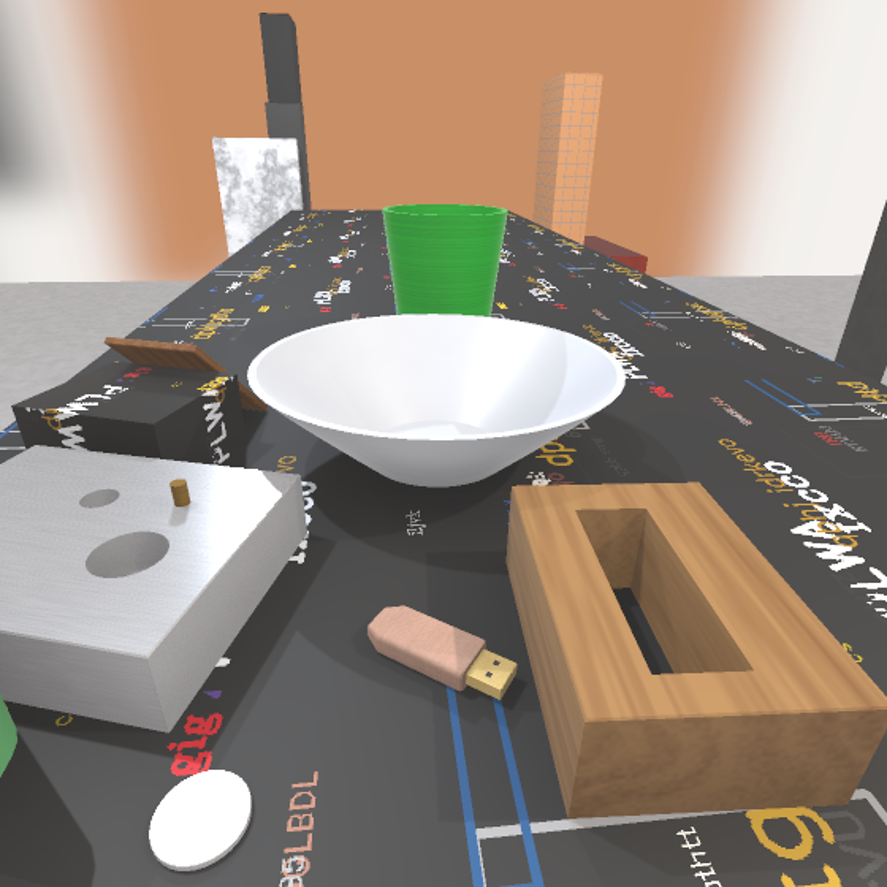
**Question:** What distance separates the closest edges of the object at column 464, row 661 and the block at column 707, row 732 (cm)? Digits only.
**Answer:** 0.6

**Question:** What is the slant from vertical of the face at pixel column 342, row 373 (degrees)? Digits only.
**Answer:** 46

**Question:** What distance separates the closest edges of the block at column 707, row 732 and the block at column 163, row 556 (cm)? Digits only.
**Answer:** 8.6

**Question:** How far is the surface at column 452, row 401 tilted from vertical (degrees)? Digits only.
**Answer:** 47

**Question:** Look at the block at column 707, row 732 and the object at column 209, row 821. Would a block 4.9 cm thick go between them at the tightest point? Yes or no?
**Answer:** yes

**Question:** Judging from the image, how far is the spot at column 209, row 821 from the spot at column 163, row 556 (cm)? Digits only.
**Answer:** 9.3

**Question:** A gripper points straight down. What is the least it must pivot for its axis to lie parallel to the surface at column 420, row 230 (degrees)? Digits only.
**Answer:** 7

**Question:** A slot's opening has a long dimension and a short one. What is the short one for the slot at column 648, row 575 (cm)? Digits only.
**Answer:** 2.6

